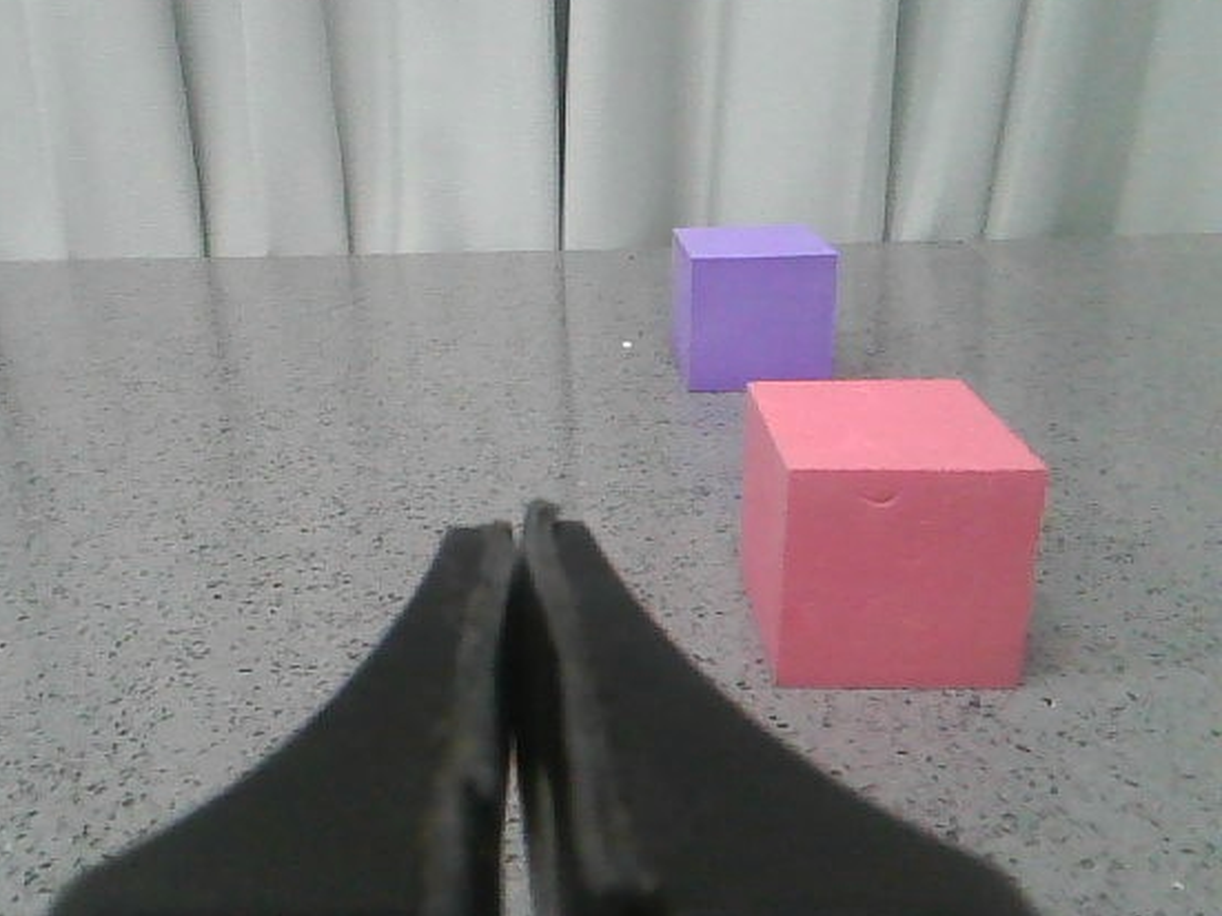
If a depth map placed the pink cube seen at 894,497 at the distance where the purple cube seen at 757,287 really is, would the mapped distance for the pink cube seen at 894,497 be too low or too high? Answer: Too high.
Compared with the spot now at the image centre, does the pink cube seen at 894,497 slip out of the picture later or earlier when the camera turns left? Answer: Earlier.
